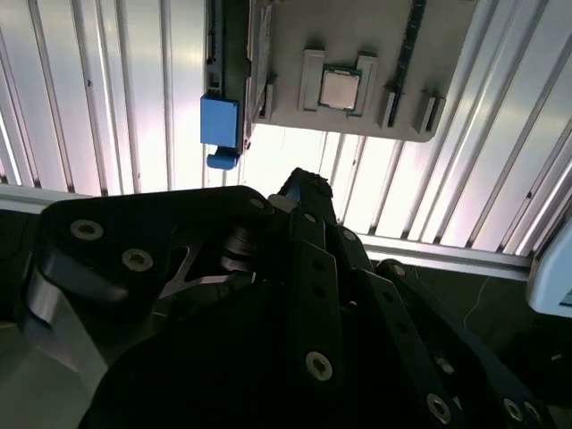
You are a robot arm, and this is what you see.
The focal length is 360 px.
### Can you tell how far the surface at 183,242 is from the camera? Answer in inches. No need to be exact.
4 in

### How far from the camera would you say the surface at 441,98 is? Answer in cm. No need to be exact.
31 cm

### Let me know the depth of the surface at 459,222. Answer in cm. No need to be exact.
41 cm

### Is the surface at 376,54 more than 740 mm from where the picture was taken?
no

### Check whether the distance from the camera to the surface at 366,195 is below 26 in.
yes

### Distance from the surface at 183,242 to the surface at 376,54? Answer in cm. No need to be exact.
29 cm

